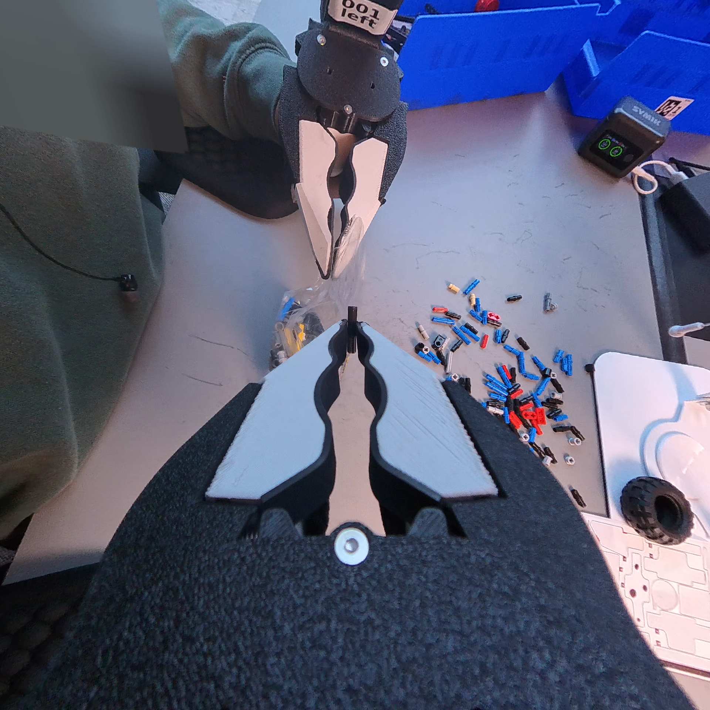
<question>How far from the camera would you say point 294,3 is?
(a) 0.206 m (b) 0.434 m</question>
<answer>b</answer>
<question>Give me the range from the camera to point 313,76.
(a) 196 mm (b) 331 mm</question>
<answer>a</answer>
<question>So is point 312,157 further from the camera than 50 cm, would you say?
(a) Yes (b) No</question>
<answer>b</answer>
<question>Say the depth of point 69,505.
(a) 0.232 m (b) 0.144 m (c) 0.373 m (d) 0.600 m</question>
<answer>a</answer>
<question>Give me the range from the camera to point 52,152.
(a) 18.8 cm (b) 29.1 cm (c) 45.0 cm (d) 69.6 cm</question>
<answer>a</answer>
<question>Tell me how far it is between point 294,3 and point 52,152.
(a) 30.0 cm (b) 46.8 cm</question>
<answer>b</answer>
